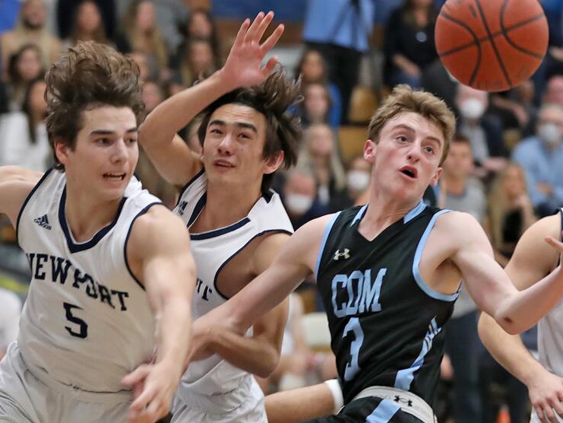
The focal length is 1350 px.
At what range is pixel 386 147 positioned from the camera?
447 centimetres

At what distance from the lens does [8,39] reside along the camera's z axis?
475 inches

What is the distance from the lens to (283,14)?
600 inches

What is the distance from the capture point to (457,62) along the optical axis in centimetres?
603

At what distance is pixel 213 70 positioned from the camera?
1216 centimetres

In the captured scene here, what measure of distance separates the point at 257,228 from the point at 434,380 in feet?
3.83

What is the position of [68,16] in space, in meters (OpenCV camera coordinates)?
(-1.99, -1.81, 12.72)

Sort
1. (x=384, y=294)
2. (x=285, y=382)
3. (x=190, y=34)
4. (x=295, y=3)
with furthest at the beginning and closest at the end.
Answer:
(x=295, y=3) → (x=190, y=34) → (x=285, y=382) → (x=384, y=294)

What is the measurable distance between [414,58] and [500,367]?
356 cm

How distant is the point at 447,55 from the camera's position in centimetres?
609

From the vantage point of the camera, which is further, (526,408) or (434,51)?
(434,51)

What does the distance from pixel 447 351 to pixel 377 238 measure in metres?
6.27

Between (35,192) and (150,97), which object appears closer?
(35,192)

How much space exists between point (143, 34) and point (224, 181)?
7.41 m

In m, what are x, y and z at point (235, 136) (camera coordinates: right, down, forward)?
(-0.18, -0.29, 5.18)

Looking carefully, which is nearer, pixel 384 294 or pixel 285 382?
pixel 384 294

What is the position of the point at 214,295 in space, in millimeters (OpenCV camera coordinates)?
(-254, 320, 5146)

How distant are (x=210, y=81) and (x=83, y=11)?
24.4 ft

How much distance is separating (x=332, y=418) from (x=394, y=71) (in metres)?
9.43

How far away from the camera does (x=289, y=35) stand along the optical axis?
15072 millimetres

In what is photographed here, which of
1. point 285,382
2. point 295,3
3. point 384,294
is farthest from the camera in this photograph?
point 295,3

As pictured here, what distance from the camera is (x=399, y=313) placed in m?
4.20

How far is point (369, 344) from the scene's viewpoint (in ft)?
13.8
